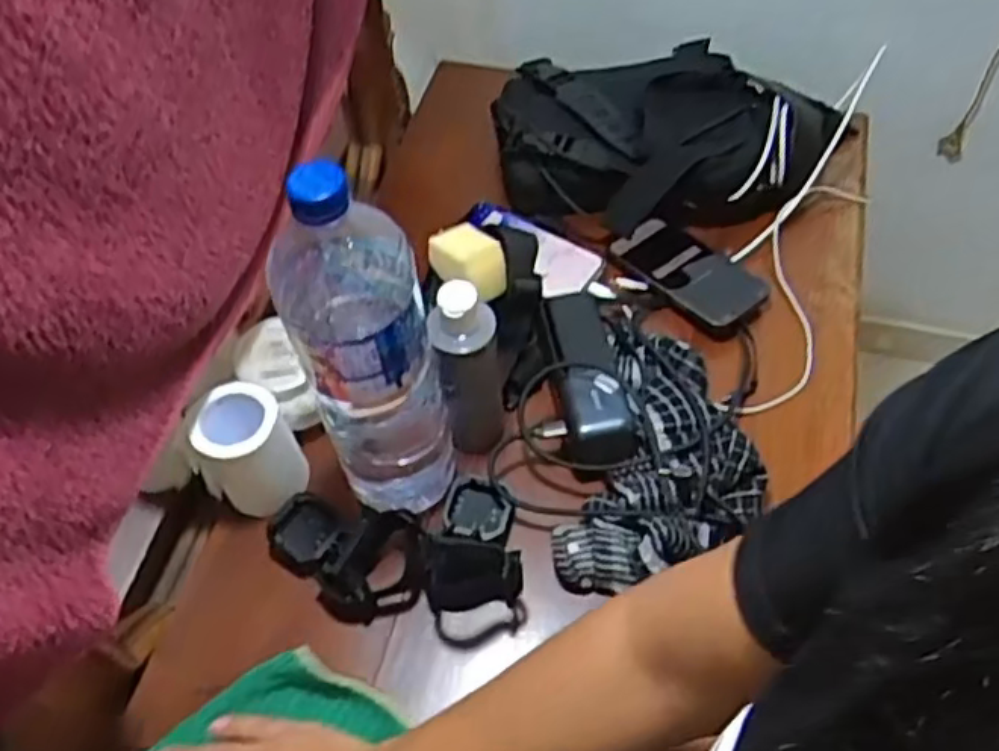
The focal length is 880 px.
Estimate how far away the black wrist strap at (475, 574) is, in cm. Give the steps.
Edge pixels: (461, 478), (482, 644)
Real size parallel to the image plane ≈ 12.5 cm
Size in the image = √((482 - 461)² + (644 - 478)²) = 167 px
Depth = focal length · real size / size in the image = 880 · 12.5 / 167 = 65.9 cm
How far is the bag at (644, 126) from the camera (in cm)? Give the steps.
Edge pixels: (500, 160), (841, 117)
Real size parallel to the image plane ≈ 33.3 cm
Size in the image = √((841 - 500)² + (160 - 117)²) = 344 px
Depth = focal length · real size / size in the image = 880 · 33.3 / 344 = 85.2 cm
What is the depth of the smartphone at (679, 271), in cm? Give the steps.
Edge pixels: (622, 237), (756, 316)
Real size parallel to the image plane ≈ 14.2 cm
Size in the image = √((756 - 622)² + (316 - 237)²) = 156 px
Depth = focal length · real size / size in the image = 880 · 14.2 / 156 = 80.1 cm
